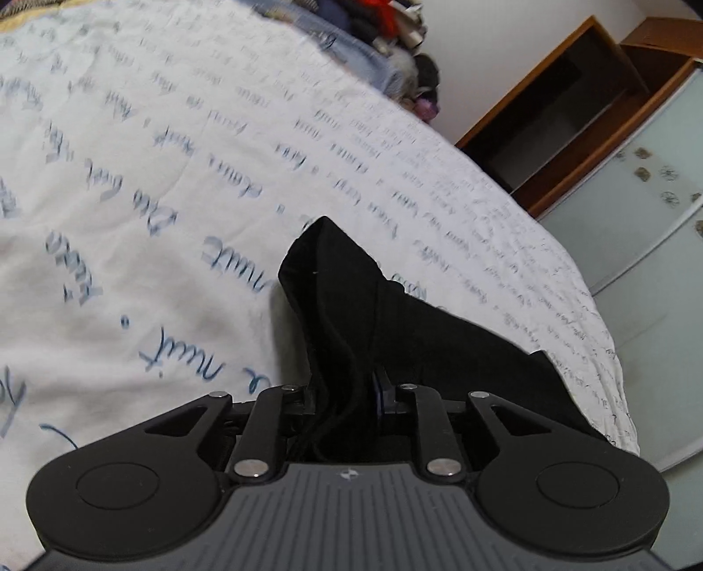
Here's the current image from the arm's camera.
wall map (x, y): Not visible
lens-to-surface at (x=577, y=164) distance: 1596 millimeters
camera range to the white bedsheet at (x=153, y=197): 152 millimeters
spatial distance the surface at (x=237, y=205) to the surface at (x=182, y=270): 63 millimeters
